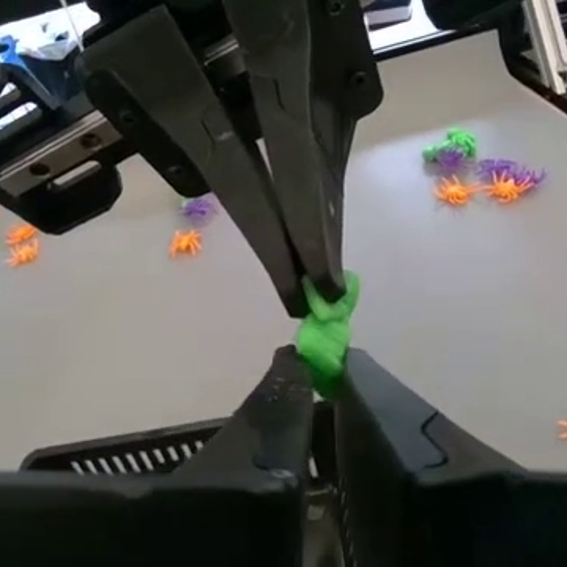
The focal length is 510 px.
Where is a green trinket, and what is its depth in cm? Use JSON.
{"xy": [325, 333], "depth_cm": 10.9}
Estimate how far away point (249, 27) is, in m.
0.121
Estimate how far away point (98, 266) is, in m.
0.445
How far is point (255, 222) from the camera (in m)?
0.122
